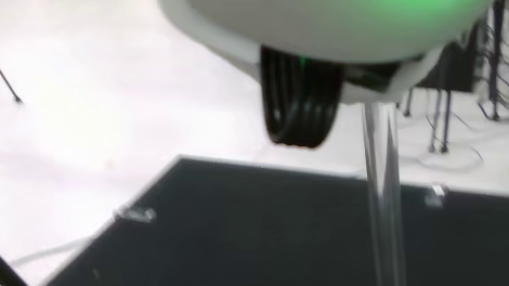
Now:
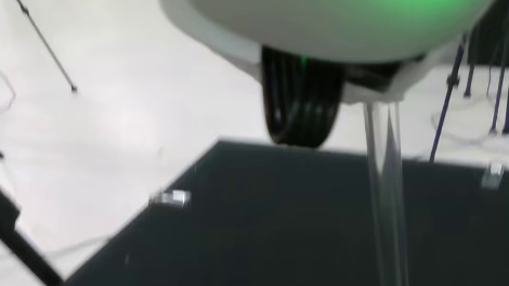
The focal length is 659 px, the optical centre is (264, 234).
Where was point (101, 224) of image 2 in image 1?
[49, 238]
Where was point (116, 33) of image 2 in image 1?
[61, 44]
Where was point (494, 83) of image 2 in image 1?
[432, 104]
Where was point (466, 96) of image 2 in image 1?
[406, 116]
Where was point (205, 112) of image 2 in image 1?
[153, 126]
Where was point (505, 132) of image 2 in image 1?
[443, 151]
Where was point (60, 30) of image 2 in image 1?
[2, 40]
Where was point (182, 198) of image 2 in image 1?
[147, 214]
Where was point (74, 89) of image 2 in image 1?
[18, 100]
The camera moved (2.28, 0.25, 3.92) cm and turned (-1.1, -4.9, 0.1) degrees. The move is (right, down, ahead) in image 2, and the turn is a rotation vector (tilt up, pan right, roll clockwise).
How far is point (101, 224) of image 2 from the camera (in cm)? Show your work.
Match in image 1: (49, 238)
Lens distortion: small
Without the rotation = (49, 238) rotated by (1.1, 4.9, -0.1) degrees = (110, 226)
Parallax in x = 110 − 101 = 9 px, too small to triangulate
Depth ≈ 210.6 cm
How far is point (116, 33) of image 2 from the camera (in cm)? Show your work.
Match in image 1: (61, 44)
Lens distortion: small
Without the rotation = (61, 44) rotated by (1.1, 4.9, -0.1) degrees = (120, 35)
Parallax in x = 120 − 116 = 4 px, too small to triangulate
Depth ≈ 379.6 cm
